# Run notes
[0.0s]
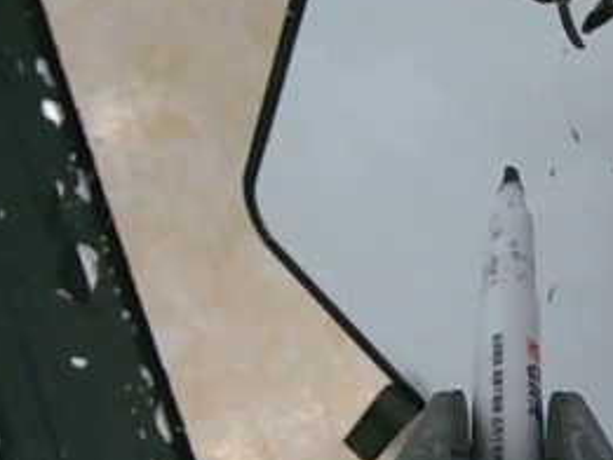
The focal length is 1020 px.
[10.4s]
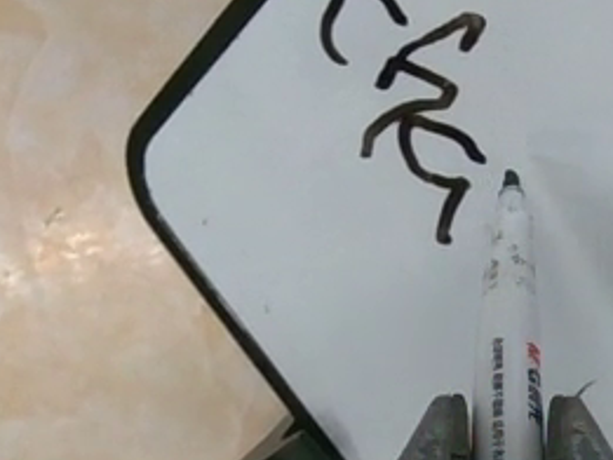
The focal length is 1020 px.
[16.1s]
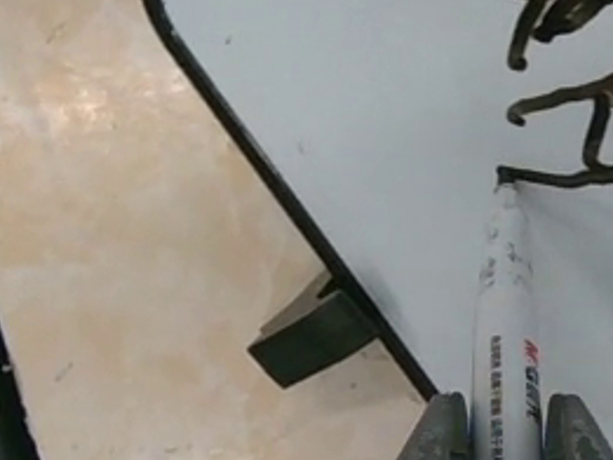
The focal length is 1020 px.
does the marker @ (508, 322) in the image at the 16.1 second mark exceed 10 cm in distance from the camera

Yes

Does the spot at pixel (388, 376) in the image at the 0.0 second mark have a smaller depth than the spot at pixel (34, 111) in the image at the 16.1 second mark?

No

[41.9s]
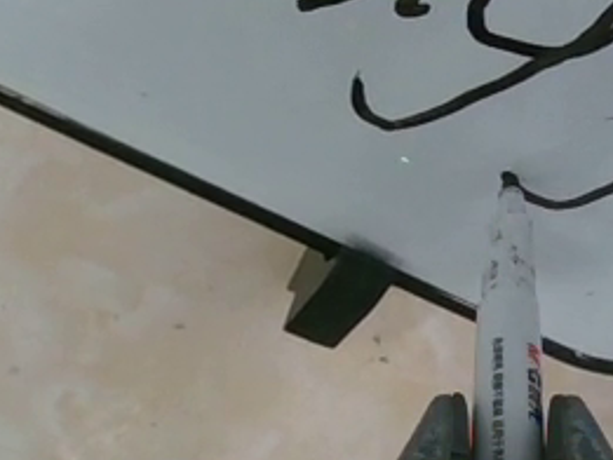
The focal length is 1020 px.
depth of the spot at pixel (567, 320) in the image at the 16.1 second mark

About 19.6 cm

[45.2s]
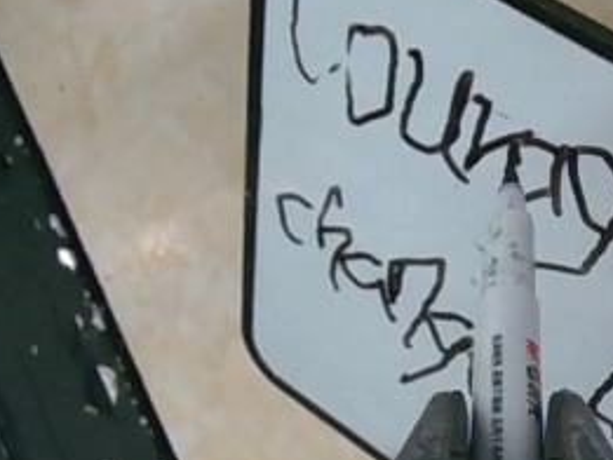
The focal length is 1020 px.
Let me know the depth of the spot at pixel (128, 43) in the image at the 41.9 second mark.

About 19.3 cm

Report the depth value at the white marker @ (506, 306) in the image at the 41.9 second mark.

About 15.2 cm

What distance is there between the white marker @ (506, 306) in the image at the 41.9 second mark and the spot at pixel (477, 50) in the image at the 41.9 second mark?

About 4.2 cm

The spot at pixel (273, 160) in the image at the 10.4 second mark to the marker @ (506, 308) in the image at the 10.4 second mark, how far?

About 10.5 cm

